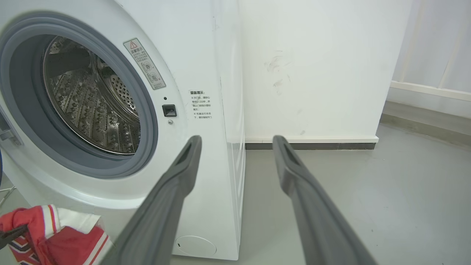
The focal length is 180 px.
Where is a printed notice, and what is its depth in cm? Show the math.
Pixel: (201, 108)
Opposite edges: (200, 90), (201, 119)
Apparent size = √((201 − 200)² + (119 − 90)²) = 29 px
Physical size ≈ 4.6 cm
Depth = focal length × physical size / apparent size = 180 × 4.6 / 29 = 28.6 cm
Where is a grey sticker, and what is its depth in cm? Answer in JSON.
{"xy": [133, 45], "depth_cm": 27.2}
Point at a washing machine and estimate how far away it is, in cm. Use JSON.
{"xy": [121, 71], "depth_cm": 29.0}
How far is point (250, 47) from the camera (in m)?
0.791
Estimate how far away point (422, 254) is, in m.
0.485
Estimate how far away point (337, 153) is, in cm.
94.1
